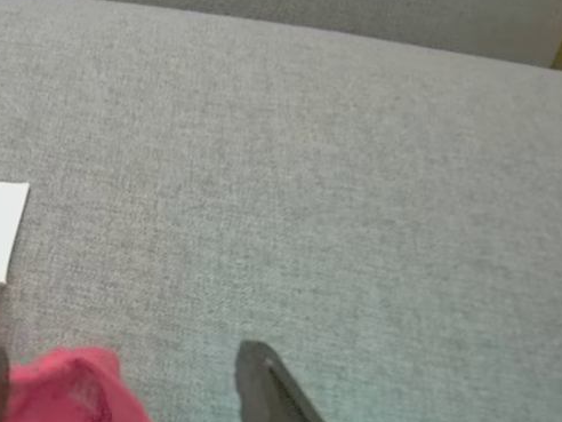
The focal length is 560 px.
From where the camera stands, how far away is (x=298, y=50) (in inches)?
9.20

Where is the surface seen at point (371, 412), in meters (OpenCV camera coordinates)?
(0.020, 0.045, 0.131)

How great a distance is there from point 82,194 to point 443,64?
16.2 centimetres

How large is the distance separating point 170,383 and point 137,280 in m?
0.028

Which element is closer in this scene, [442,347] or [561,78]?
[442,347]

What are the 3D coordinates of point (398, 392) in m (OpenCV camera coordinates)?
(0.027, 0.042, 0.137)

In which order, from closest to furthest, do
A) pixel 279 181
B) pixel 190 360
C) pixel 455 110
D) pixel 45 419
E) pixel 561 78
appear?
pixel 45 419 → pixel 190 360 → pixel 279 181 → pixel 455 110 → pixel 561 78

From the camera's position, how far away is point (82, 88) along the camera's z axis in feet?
0.586

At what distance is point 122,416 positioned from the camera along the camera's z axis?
0.101 m

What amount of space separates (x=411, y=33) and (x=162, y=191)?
280 mm

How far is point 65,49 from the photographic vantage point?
0.635ft

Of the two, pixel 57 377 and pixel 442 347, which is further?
pixel 442 347

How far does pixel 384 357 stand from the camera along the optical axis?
14.2 centimetres

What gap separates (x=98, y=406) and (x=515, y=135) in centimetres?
17.2

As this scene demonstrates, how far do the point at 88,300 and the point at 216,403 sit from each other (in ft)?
0.126

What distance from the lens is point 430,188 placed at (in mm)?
188

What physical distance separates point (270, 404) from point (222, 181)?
0.085 metres

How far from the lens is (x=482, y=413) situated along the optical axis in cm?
14.0

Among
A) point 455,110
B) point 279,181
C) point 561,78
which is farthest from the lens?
point 561,78

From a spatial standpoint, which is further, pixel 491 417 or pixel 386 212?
pixel 386 212

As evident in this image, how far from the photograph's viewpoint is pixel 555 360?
0.156 m

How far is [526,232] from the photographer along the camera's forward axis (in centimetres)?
18.5

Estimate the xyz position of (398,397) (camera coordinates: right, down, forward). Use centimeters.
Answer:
(2.7, 4.3, 13.6)
